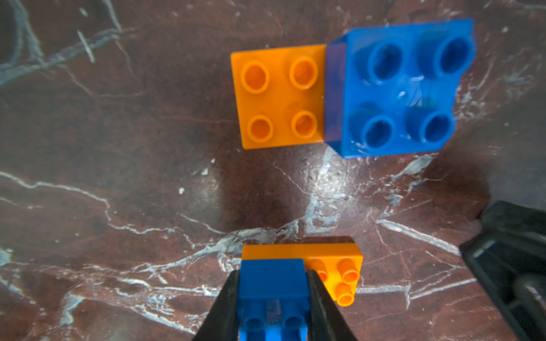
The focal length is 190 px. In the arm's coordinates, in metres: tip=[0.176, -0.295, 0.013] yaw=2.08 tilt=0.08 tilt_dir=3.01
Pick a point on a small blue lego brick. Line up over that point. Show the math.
Small blue lego brick: at (273, 291)
Spot straight below the gripper: (272, 278)
Offset right in the image ≈ 0.000 m
Offset up in the image ≈ 0.008 m (measured parallel to the ground, though from here the point appears below the landing spot)
Image right, in the arm's axes = (cos(yaw), sin(yaw)) = (cos(2.08), sin(2.08)) = (-0.487, 0.873)
Image up, in the arm's axes = (-sin(yaw), cos(yaw)) = (-0.873, -0.487)
Move = offset right × image right + offset up × image up = 0.000 × (-0.487, 0.873) + 0.008 × (-0.873, -0.487) = (-0.007, -0.004) m
Goal = tip + move = (0.176, -0.295) + (-0.007, -0.004) = (0.169, -0.299) m
Distance to move = √((-0.007)² + (-0.004)²) = 0.008 m
Already lined up (within 0.02 m)? 0.008 < 0.02, so yes
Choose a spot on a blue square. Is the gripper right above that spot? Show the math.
Blue square: at (396, 89)
Spot straight below the gripper: (272, 278)
Offset right in the image ≈ 0.032 m
Offset up in the image ≈ 0.083 m
Image right, in the arm's axes = (cos(yaw), sin(yaw)) = (cos(2.08), sin(2.08)) = (-0.487, 0.873)
Image up, in the arm's axes = (-sin(yaw), cos(yaw)) = (-0.873, -0.487)
Move = offset right × image right + offset up × image up = 0.032 × (-0.487, 0.873) + 0.083 × (-0.873, -0.487) = (-0.088, -0.012) m
Goal = tip + move = (0.176, -0.295) + (-0.088, -0.012) = (0.088, -0.307) m
Distance to move = √((-0.088)² + (-0.012)²) = 0.089 m
Lined up (within 0.02 m)? 0.089 ≥ 0.02, so no
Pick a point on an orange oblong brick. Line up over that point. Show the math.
Orange oblong brick: at (333, 265)
Spot straight below the gripper: (272, 278)
Offset right in the image ≈ 0.031 m
Offset up in the image ≈ 0.003 m
Image right, in the arm's axes = (cos(yaw), sin(yaw)) = (cos(2.08), sin(2.08)) = (-0.487, 0.873)
Image up, in the arm's axes = (-sin(yaw), cos(yaw)) = (-0.873, -0.487)
Move = offset right × image right + offset up × image up = 0.031 × (-0.487, 0.873) + 0.003 × (-0.873, -0.487) = (-0.018, 0.026) m
Goal = tip + move = (0.176, -0.295) + (-0.018, 0.026) = (0.158, -0.269) m
Distance to move = √((-0.018)² + 0.026²) = 0.032 m
Already lined up (within 0.02 m)? 0.032 ≥ 0.02, so no
